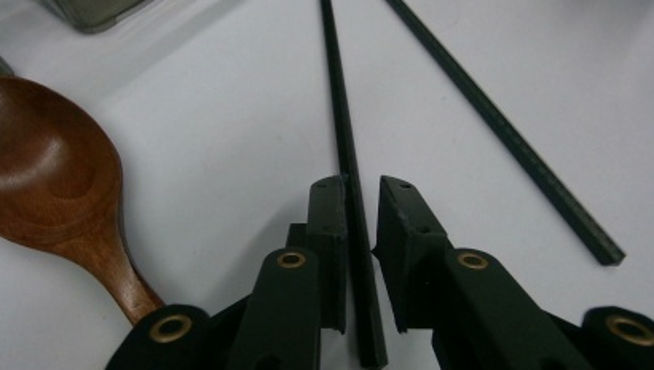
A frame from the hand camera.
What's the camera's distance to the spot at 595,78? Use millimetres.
About 163 millimetres.
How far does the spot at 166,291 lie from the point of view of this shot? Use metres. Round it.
I'd estimate 0.11 metres.
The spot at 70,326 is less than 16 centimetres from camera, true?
yes
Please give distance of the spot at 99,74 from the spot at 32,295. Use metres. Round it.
About 0.09 metres, straight-line.
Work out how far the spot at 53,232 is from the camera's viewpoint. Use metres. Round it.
It's about 0.10 metres away.
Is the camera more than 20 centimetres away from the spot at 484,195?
no
